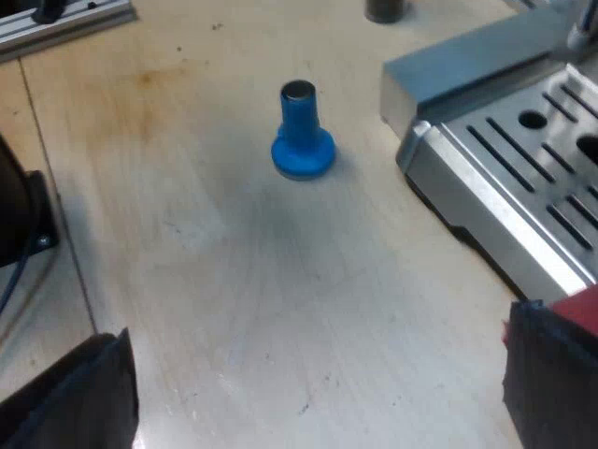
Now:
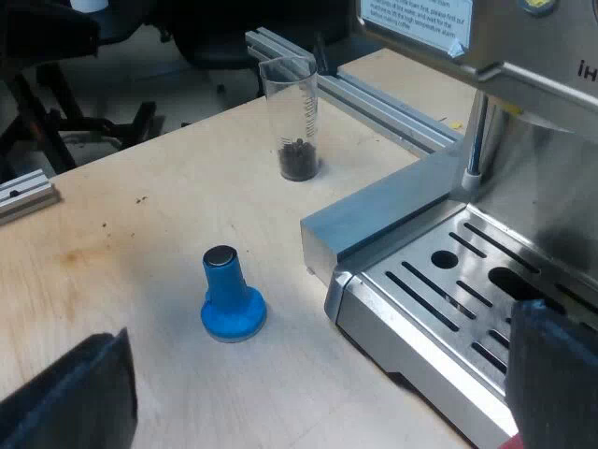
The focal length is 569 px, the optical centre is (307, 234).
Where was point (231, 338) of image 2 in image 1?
[298, 176]
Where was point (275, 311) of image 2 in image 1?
[343, 155]
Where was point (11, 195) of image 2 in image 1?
[89, 7]
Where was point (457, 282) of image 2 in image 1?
[542, 144]
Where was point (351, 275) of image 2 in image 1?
[430, 126]
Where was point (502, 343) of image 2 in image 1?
[578, 210]
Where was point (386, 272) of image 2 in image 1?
[468, 127]
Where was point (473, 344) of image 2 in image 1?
[548, 208]
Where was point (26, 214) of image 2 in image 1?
[102, 30]
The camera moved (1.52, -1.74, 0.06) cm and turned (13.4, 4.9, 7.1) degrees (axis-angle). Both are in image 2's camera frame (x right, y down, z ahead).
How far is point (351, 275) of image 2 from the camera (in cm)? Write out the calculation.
In image 1: (430, 126)
Lens distortion: small
Without the rotation = (430, 126) rotated by (-13.4, -4.9, -7.1) degrees = (372, 250)
Shift in y = 250 - 275 = -25 px
Pixels from centre = 250 - 234 = 16 px
Depth = (focal length × move down - pixels from centre × move ahead) / shift = (569 × (-1.74) - 16 × 0.06) / (-25) = (-990.06 - 0.96) / (-25) = -991.02 / (-25) = 39.6 cm
